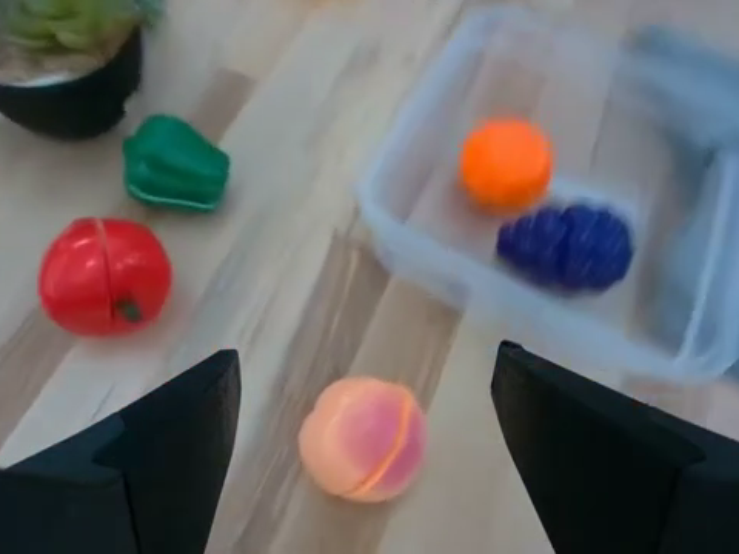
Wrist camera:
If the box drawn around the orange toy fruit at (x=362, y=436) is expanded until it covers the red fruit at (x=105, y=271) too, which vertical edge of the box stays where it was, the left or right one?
Right
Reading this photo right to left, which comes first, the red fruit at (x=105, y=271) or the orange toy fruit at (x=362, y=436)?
The orange toy fruit
